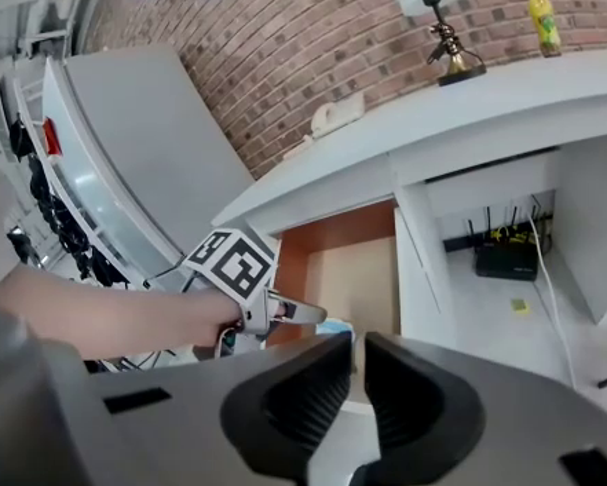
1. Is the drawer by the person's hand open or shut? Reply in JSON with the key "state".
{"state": "open"}
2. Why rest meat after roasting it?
Resting lets the juices settle so that fewer run out when the meat is cut.
3. What depth does the camera see the drawer seen at [358, 256] at (centimetres)?
44.9
4. Camera-to-white desk seen at [507, 103] range (centimetres)?
10.3
5. Find the distance between the point at [428, 280] and the camera. Measure in centimetres.
37.1
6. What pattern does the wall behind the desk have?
It has a brick pattern with pale lines between the bricks.
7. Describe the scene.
A gripper with black fingers is in front of a white desk against a wall, and a person's arm reaches in from the left wearing a device with printed markers. Various items sit on the desk, including a white telephone-like object and the base of a lamp. A black device with several antennas sits on a surface under the desk.
